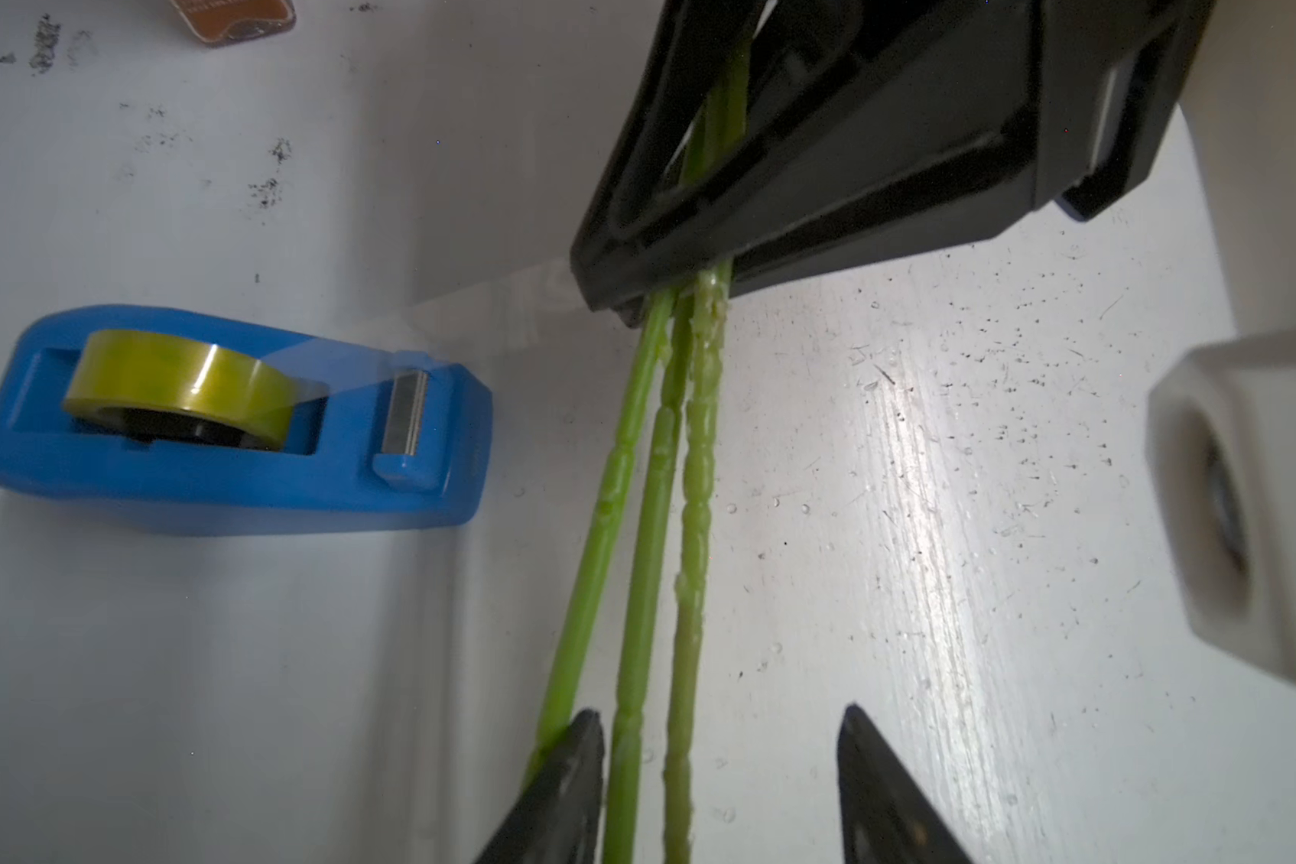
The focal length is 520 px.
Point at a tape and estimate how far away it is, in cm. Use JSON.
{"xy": [175, 381], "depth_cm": 13.4}
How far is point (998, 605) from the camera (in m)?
0.202
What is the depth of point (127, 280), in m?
0.200
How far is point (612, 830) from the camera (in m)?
0.085
